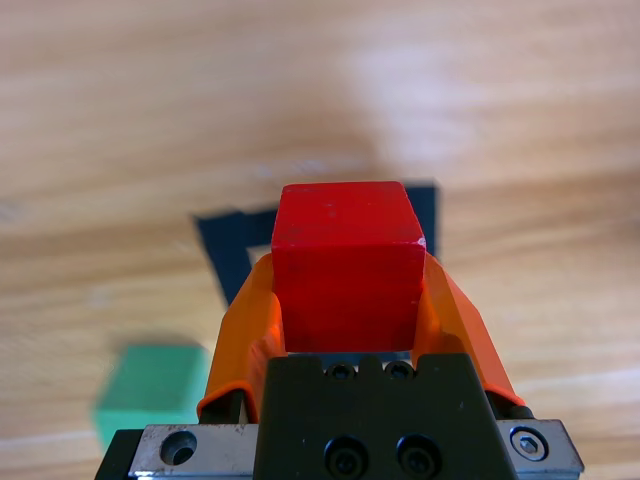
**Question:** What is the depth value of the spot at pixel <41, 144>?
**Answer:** It's roughly 0.149 meters from the lens.

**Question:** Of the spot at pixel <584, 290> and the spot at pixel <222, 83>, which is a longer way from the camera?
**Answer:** I'd go with the spot at pixel <584, 290>.

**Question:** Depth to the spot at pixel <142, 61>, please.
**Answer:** I'd estimate 0.135 meters.

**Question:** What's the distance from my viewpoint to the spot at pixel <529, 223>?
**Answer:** Estimated at 0.169 meters.

